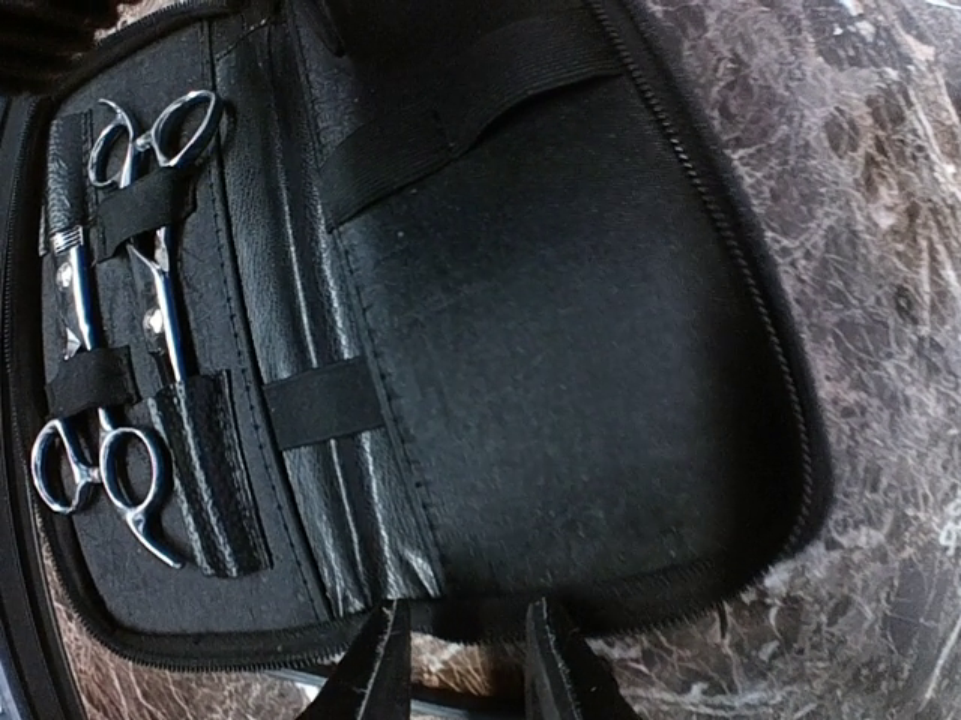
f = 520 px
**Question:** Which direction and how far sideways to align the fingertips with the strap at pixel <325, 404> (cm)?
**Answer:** Probably 3.5 centimetres left.

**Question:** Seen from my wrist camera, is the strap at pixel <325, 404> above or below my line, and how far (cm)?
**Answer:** 2.5 centimetres up.

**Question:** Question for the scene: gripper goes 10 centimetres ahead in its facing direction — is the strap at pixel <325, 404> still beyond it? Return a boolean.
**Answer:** false

